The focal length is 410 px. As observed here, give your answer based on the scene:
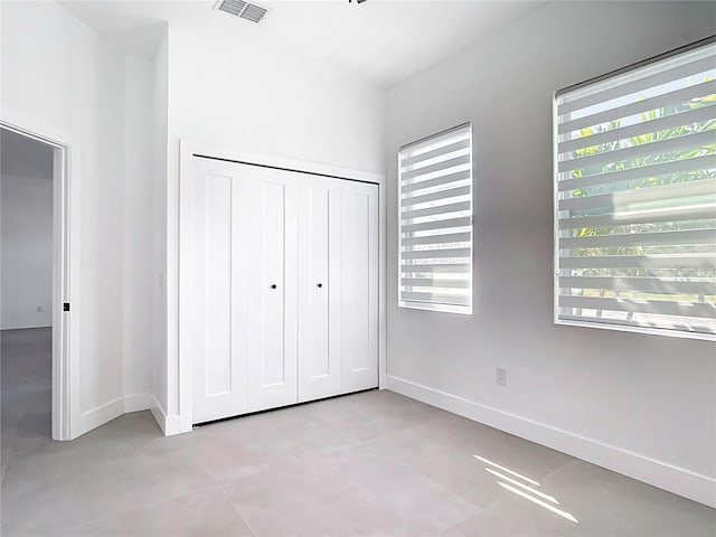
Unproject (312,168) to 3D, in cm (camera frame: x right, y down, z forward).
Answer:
(-40, -88, 357)

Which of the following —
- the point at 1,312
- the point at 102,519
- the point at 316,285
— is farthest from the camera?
the point at 1,312

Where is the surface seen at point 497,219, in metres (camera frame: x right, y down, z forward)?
(1.02, -0.35, 2.97)

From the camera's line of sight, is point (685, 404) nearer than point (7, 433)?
Yes

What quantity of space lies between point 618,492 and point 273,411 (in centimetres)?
238

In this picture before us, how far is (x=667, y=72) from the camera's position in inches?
85.7

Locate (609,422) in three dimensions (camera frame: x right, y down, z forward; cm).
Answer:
(146, 89, 237)

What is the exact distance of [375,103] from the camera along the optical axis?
158 inches

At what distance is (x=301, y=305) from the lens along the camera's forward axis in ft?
11.6

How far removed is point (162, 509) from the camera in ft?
6.32

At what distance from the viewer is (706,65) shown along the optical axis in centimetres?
204

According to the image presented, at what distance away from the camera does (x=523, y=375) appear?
9.20 ft

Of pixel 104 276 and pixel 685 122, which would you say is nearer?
pixel 685 122

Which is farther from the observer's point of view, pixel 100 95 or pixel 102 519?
pixel 100 95

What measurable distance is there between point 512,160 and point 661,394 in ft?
5.51

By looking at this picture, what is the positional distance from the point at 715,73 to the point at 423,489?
256 centimetres

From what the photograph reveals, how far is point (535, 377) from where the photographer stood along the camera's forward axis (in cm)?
274

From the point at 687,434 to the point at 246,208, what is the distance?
3110 millimetres

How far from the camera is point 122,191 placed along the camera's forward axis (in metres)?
3.37

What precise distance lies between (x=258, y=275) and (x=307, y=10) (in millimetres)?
1951

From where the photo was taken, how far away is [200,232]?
9.95 feet

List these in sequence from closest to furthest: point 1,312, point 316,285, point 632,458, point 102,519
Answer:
point 102,519 → point 632,458 → point 316,285 → point 1,312

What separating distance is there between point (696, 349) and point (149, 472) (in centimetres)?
297
